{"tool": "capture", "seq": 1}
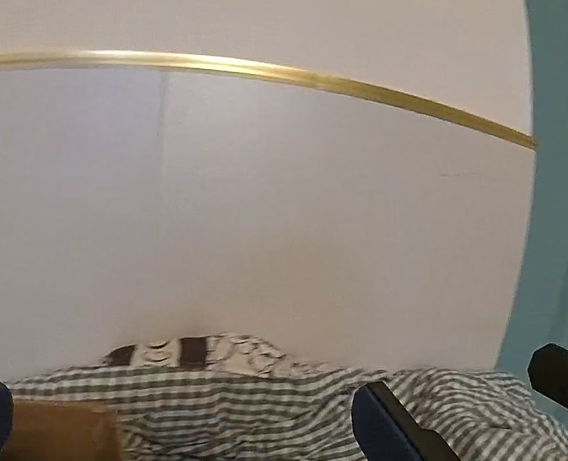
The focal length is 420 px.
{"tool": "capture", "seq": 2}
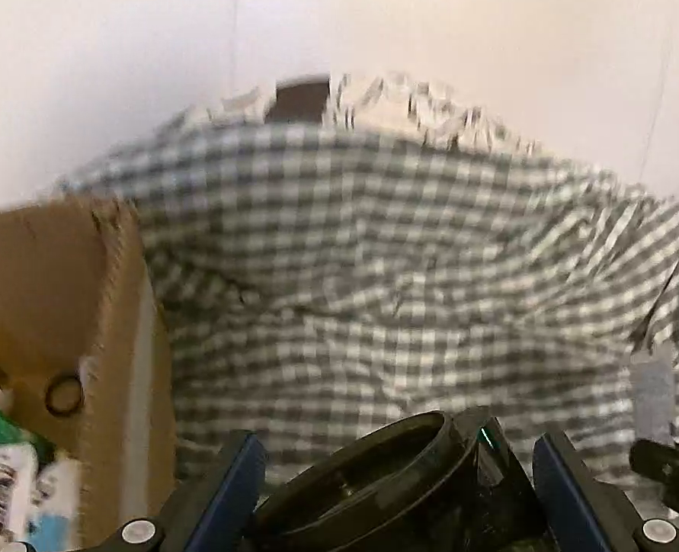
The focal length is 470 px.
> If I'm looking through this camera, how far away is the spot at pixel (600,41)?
33.9 cm.
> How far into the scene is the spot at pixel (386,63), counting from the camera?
35.5 cm.
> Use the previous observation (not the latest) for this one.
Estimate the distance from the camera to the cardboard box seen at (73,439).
39.9 cm.
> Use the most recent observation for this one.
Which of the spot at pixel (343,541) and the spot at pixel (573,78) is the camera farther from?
The spot at pixel (573,78).
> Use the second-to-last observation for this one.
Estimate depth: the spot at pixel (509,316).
80.5 cm.
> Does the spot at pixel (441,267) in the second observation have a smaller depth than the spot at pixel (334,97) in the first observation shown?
Yes.
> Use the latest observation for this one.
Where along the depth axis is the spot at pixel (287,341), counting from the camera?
36.2 cm.
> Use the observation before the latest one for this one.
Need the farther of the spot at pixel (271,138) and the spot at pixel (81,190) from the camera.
The spot at pixel (271,138).
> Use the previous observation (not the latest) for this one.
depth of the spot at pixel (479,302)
75.6 cm.
